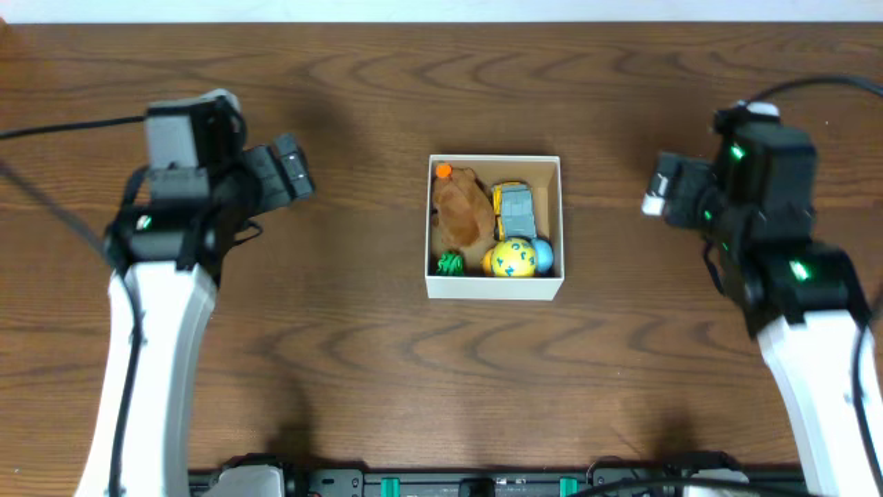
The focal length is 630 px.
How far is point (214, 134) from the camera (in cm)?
54.0
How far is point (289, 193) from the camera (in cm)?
65.0
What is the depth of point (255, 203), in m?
0.634
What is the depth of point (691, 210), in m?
0.645
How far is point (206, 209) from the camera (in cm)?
49.2
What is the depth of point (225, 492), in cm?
59.2
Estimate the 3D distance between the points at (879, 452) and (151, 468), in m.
0.480
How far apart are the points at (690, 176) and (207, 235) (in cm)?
45.6
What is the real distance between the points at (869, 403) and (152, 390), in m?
0.492
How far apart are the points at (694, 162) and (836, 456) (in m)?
0.311
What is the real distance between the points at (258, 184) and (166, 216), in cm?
16.5
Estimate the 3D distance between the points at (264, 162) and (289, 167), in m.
0.029
